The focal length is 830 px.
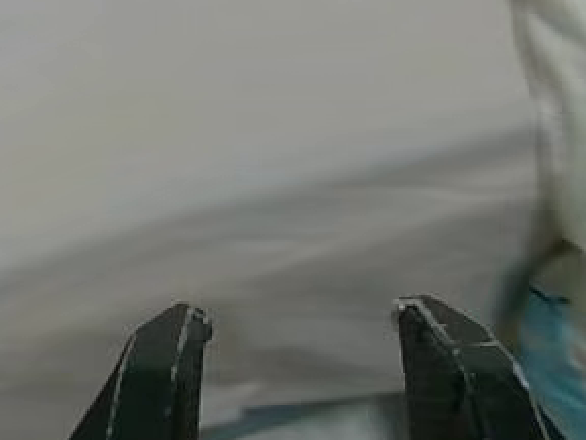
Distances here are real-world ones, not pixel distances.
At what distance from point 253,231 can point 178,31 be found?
98 mm

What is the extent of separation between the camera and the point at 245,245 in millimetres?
373

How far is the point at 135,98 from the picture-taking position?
0.365 meters

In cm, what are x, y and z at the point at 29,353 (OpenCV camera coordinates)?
(-12.6, 6.3, 38.6)

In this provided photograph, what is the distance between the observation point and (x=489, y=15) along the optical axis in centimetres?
37.1

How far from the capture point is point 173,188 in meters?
0.356

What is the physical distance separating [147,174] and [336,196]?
0.276ft

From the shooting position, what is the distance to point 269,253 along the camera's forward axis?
381 millimetres

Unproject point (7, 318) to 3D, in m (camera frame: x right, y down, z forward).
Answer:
(-0.129, 0.044, 0.364)

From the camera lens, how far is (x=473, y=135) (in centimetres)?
36.4

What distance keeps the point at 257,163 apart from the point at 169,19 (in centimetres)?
8.2

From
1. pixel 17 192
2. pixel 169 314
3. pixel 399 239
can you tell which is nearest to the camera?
pixel 169 314

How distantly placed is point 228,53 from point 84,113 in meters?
0.070

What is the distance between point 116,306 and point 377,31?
0.172 m

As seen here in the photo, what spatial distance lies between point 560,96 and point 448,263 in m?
0.101

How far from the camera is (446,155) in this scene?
14.59 inches

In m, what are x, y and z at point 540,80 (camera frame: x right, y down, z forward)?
(0.103, -0.059, 0.353)

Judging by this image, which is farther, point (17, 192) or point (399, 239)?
point (399, 239)

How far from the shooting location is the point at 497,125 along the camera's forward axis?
14.11 inches

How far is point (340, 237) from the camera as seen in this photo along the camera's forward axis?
38.5cm

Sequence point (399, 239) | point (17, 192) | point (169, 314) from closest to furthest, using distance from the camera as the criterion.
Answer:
point (169, 314), point (17, 192), point (399, 239)
